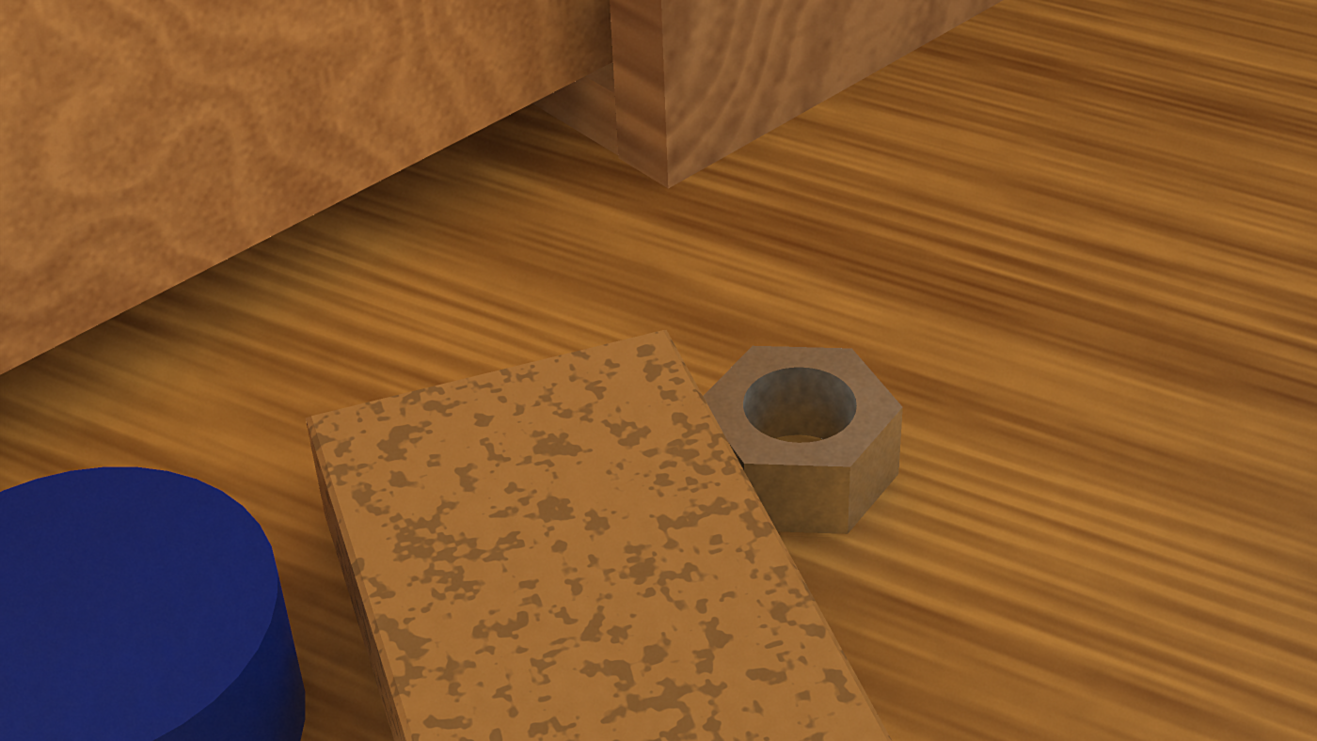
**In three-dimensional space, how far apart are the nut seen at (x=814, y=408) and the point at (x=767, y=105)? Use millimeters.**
Roughly 82mm

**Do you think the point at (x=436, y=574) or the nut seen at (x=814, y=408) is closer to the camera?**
The point at (x=436, y=574)

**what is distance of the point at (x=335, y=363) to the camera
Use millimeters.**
Roughly 321mm

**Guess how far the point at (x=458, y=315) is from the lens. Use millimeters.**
Roughly 329mm

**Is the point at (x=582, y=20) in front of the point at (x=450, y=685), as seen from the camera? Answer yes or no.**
No

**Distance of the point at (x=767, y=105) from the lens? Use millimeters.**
Roughly 363mm

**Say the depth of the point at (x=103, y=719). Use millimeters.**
Roughly 236mm

